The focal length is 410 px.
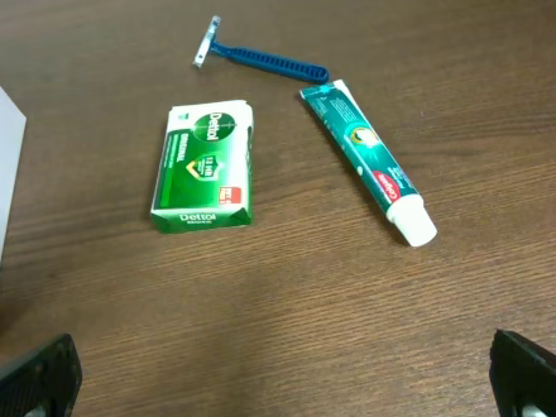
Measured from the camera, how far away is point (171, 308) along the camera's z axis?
0.228 metres

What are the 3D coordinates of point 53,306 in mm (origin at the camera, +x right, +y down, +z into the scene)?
(-130, 57, 236)

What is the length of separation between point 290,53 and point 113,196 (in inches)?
7.34

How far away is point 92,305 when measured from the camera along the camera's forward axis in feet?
0.768

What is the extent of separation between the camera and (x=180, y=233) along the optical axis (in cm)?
25.6

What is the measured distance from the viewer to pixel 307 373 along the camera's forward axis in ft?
0.666

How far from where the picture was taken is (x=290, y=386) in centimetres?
20.0

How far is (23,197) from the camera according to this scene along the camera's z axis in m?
0.284

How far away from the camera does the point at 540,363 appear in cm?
7.7

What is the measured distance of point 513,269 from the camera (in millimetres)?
223

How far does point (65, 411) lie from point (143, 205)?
0.192 meters

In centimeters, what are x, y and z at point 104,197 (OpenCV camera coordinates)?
(-11.8, -0.7, 27.7)

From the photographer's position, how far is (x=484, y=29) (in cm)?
34.2

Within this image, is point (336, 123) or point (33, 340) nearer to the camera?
point (33, 340)

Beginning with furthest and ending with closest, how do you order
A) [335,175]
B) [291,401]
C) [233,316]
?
[335,175]
[233,316]
[291,401]

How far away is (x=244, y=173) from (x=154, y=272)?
0.259 ft

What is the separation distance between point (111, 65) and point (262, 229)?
0.226m

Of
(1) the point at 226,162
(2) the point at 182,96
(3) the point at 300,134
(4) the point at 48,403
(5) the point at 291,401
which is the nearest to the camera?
(4) the point at 48,403

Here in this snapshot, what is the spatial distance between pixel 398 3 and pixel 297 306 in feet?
0.993

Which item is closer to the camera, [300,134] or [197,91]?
[300,134]

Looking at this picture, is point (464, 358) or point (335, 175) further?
point (335, 175)

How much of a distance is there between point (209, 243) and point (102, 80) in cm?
19.9

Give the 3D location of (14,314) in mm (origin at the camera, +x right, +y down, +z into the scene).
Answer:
(-153, 61, 235)
